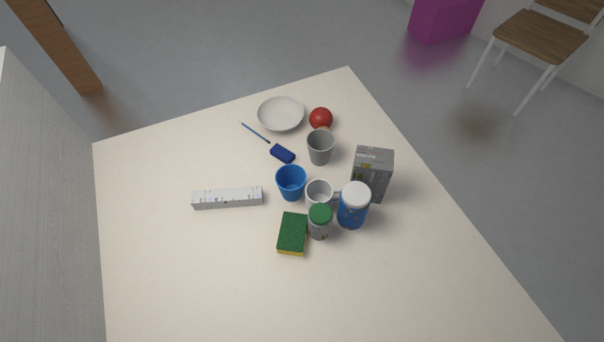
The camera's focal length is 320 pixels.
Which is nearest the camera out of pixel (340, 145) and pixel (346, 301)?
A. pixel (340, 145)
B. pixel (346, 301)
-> B
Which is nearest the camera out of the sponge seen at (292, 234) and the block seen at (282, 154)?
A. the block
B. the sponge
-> B
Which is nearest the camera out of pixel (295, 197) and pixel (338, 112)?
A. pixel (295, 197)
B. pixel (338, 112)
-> A
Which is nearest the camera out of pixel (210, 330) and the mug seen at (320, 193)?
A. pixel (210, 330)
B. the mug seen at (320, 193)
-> A
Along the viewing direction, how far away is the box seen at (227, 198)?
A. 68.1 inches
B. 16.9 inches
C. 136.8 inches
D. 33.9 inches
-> D
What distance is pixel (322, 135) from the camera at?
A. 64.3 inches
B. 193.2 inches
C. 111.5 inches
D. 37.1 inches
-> D
